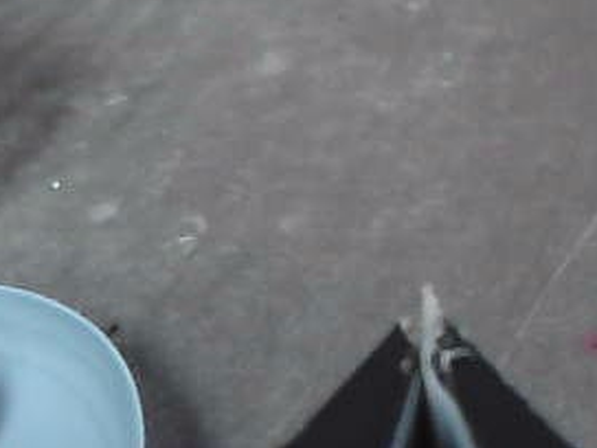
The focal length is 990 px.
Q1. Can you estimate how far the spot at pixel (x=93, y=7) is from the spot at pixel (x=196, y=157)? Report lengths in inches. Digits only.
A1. 7.7

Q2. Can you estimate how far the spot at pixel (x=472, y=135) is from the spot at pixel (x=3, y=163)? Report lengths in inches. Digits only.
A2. 8.1

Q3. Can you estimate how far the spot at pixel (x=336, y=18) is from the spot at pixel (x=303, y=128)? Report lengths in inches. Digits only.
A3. 4.3

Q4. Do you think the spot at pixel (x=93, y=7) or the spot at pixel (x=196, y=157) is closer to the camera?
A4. spot at pixel (x=196, y=157)

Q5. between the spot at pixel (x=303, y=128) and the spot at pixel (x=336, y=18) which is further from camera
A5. spot at pixel (x=336, y=18)

